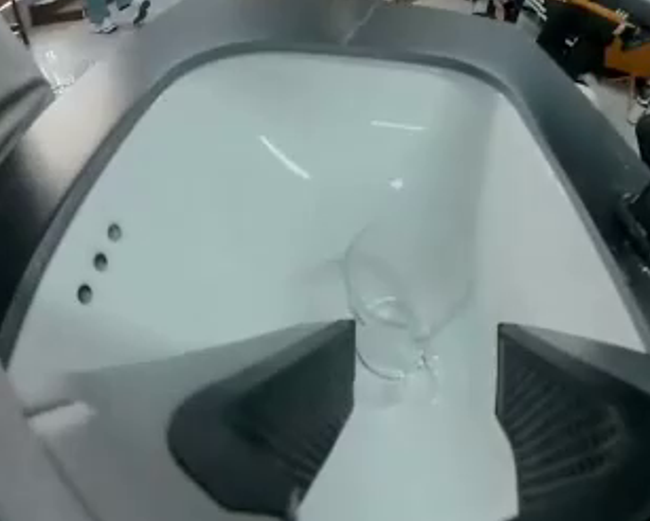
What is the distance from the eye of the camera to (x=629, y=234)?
13.9 cm

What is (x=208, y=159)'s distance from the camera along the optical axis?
0.703 feet

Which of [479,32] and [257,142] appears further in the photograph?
[479,32]

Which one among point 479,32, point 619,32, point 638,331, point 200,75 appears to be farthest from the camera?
point 619,32

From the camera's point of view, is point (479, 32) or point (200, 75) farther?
point (479, 32)

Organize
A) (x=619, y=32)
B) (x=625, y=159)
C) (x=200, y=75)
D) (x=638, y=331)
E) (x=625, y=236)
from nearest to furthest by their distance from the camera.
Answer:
1. (x=638, y=331)
2. (x=625, y=236)
3. (x=625, y=159)
4. (x=200, y=75)
5. (x=619, y=32)

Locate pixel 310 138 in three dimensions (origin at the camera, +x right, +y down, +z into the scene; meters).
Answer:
(-0.014, -0.090, 0.235)

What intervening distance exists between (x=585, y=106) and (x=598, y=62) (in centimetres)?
201.5

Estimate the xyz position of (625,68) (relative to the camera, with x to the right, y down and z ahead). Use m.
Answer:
(2.484, -1.516, 1.548)

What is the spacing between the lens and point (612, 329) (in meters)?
0.13

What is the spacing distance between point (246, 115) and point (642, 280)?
0.29 metres

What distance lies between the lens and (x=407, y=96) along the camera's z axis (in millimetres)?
255

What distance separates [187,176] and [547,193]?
243 mm

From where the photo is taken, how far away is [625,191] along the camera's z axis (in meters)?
0.16

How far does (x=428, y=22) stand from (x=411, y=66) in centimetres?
12.0

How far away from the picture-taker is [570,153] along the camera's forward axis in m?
0.18

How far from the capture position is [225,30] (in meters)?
0.28

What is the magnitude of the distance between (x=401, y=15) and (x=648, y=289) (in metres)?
0.40

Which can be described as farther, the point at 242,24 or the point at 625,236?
the point at 242,24

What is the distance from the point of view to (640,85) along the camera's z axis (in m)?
1.62

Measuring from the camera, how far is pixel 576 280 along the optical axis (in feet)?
0.49

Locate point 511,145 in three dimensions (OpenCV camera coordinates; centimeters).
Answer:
(14.7, -8.9, 21.3)

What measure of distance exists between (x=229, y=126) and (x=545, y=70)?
0.33 meters
